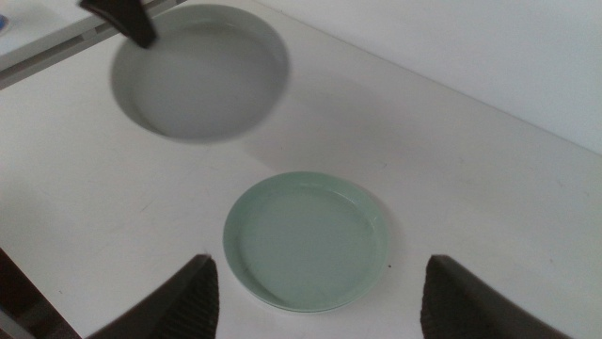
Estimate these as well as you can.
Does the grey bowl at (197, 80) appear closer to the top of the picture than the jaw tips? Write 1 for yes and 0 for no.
1
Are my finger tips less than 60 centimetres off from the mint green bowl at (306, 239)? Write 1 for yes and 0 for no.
1
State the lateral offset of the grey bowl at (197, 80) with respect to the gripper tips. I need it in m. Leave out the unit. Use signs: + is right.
-0.116
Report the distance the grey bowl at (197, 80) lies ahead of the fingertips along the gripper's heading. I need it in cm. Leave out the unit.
35.0
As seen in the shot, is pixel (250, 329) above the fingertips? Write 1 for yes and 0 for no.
0
